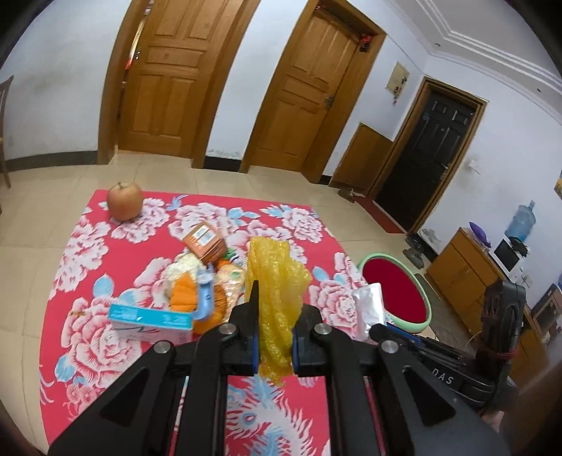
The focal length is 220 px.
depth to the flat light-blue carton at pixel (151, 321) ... 168mm.
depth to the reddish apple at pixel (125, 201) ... 285mm.
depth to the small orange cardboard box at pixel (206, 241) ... 275mm.
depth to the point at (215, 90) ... 1375mm.
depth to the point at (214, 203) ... 450mm.
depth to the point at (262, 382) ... 202mm.
